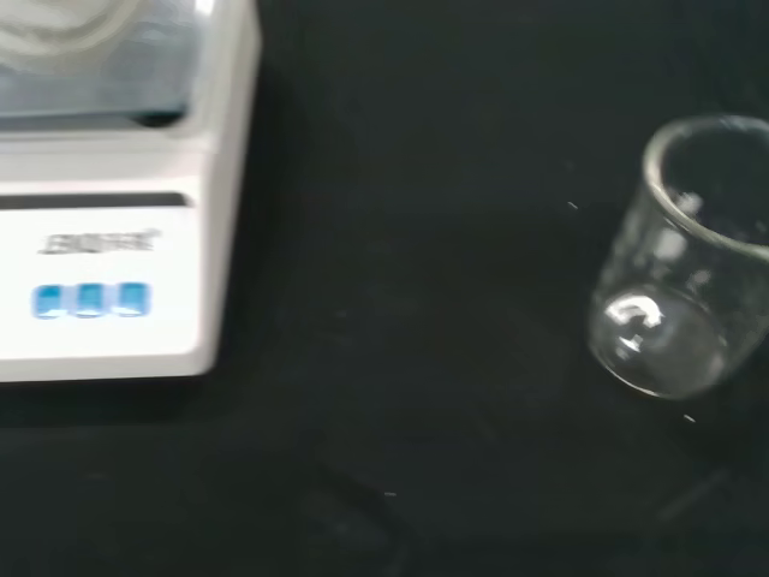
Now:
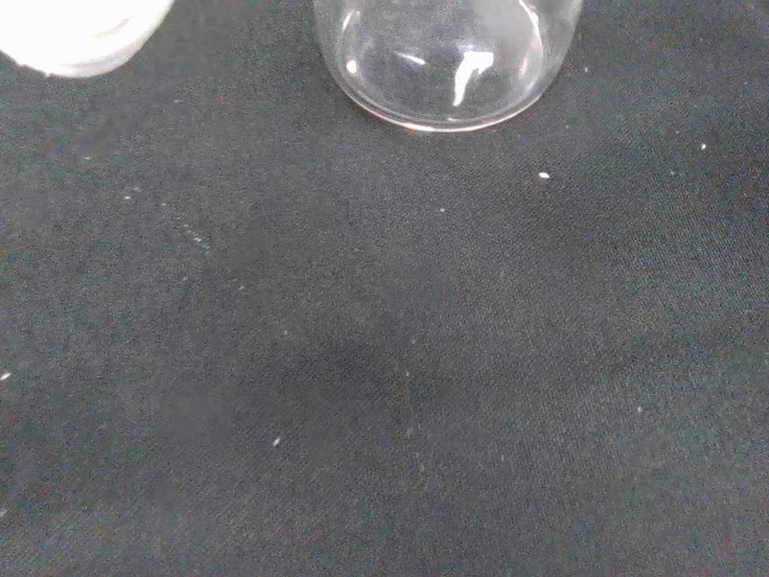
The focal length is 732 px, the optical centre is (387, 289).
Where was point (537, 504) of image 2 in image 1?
out of view
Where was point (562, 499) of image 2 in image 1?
out of view
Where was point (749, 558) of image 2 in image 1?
out of view
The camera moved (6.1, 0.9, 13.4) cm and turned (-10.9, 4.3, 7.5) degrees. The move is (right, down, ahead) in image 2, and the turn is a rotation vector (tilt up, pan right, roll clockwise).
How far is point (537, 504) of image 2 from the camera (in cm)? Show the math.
Match in image 1: out of view, so can't triangulate
Depth by eye: about 14.3 cm
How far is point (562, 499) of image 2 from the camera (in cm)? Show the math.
Match in image 1: out of view, so can't triangulate
Depth by eye: about 14.3 cm
